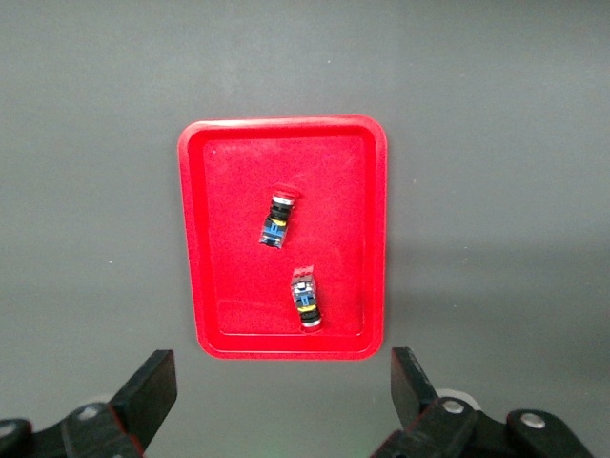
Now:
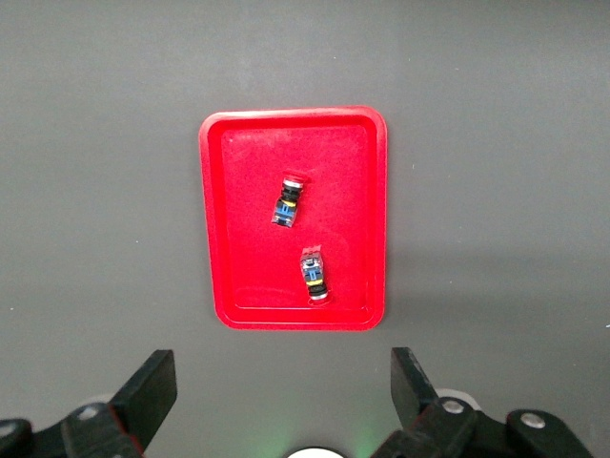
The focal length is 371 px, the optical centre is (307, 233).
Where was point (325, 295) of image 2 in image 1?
[318, 321]
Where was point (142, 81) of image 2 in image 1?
[114, 85]
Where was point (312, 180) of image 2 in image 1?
[303, 196]
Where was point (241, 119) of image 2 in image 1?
[225, 129]
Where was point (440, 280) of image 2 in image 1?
[443, 303]
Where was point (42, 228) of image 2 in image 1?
[2, 248]
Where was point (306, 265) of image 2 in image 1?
[297, 290]
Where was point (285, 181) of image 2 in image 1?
[274, 198]
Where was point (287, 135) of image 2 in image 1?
[276, 145]
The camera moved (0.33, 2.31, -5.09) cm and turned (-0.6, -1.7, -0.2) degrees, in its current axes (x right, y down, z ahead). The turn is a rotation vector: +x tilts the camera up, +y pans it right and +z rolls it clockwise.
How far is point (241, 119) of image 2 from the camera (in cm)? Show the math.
Same point in image 1: (225, 129)
Lens distortion: small
Without the rotation = (225, 129) rotated by (0.6, 1.7, 0.2) degrees = (237, 125)
Disparity in y = 125 - 119 = 6 px, too small to triangulate
Estimated depth ≈ 52.3 cm
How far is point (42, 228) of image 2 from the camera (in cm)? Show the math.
Same point in image 1: (2, 248)
Lens distortion: small
Without the rotation = (2, 248) rotated by (0.6, 1.7, 0.2) degrees = (20, 243)
Disparity in x = 20 - 42 = -22 px
Pixels from centre = 20 - 307 = -287 px
Depth = (focal length · move right - pixels from centre · move ahead) / disparity = (371 · 0.33 - (-287) · (-5.09)) / (-22) = (122.43 - 1460.83) / (-22) = -1338.4 / (-22) = 60.8 cm
